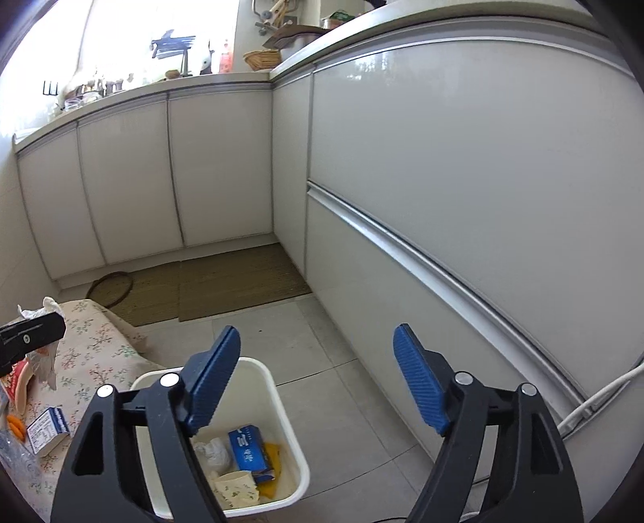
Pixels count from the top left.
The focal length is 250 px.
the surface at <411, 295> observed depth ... 35 cm.
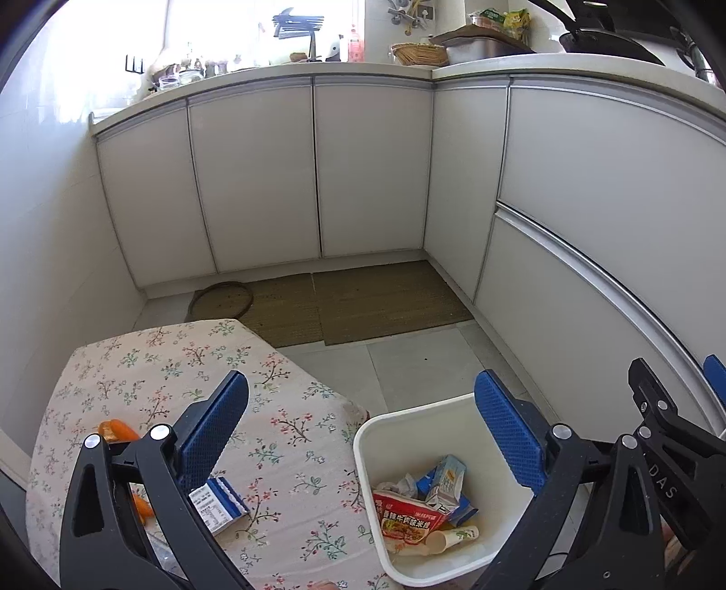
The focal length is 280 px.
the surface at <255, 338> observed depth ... 45 cm.
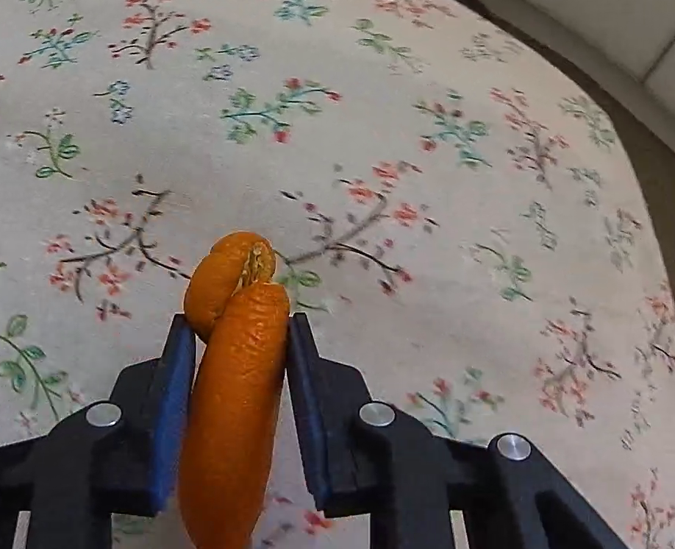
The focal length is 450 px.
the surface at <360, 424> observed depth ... 8 cm.
